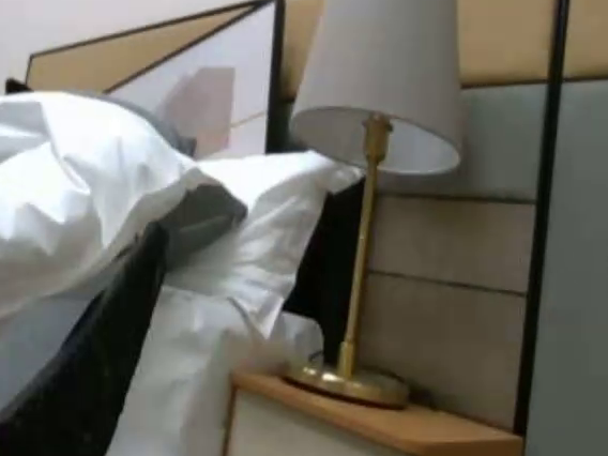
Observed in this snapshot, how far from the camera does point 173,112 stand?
1453mm

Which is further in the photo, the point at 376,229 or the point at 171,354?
the point at 376,229

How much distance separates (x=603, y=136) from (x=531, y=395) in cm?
34.5

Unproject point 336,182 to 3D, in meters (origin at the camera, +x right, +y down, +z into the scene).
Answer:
(0.069, -0.069, 1.078)

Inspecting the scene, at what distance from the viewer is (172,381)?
2.538 ft

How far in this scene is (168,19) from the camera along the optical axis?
1.726 m

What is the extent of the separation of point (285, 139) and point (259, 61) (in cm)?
15.7

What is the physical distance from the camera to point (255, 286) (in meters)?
0.930

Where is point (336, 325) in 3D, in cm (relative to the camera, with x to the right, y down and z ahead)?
(7.0, 15.5, 109.4)

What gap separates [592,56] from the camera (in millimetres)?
857

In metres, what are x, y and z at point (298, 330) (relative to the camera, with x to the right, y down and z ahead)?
(-0.009, 0.145, 0.983)

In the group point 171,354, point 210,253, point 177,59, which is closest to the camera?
point 171,354

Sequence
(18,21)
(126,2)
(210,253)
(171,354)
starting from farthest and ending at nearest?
(18,21) > (126,2) > (210,253) > (171,354)

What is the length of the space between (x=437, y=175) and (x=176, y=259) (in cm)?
50.5

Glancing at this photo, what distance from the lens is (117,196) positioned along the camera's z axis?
0.723 m

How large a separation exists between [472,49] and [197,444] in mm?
740

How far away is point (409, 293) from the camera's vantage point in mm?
1025

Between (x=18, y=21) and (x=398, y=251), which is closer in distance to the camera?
(x=398, y=251)

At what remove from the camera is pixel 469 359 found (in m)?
0.922

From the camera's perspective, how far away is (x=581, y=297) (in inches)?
31.87

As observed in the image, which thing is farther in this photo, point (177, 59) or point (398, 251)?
point (177, 59)

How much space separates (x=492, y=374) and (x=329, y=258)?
1.286 ft

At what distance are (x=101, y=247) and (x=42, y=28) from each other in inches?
73.59
